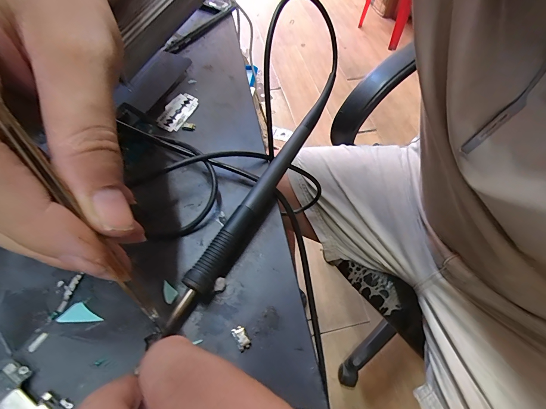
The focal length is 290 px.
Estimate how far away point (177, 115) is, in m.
0.24
